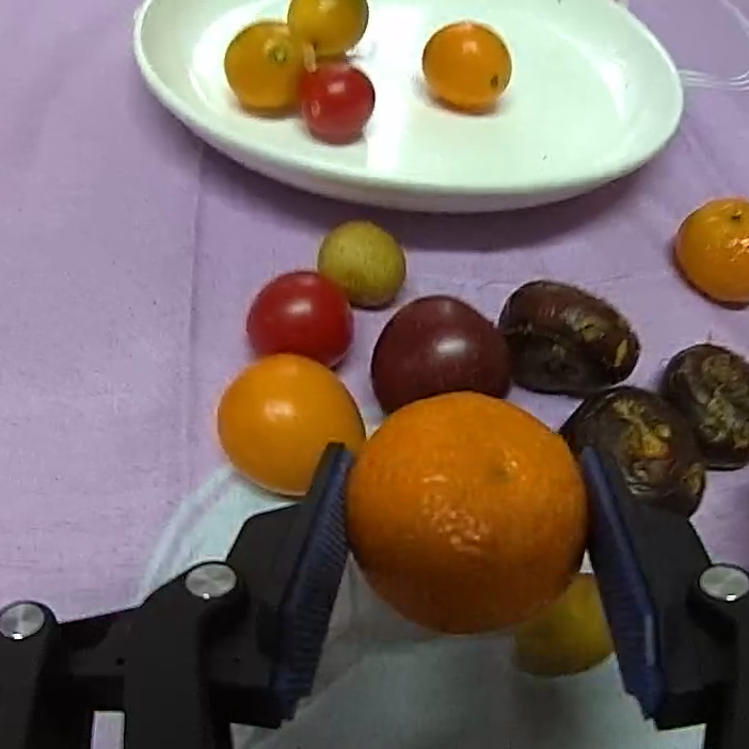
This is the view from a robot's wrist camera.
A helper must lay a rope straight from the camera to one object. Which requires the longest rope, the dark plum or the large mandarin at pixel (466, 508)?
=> the dark plum
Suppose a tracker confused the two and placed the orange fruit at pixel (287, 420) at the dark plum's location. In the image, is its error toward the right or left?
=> right
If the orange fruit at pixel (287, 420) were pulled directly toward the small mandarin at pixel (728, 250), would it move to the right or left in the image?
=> right
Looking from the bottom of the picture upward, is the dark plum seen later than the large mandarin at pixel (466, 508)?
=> yes
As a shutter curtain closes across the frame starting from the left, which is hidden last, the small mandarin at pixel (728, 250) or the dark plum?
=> the small mandarin
